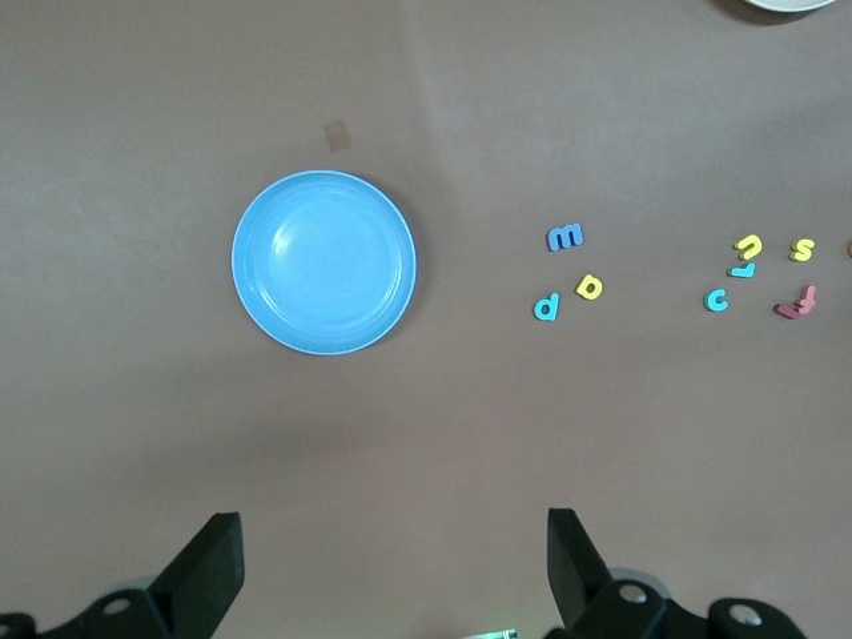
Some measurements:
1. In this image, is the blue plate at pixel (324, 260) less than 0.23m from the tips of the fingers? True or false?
False.
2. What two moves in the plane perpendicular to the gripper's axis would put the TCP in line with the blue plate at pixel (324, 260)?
0.107m to the left; 0.098m up.
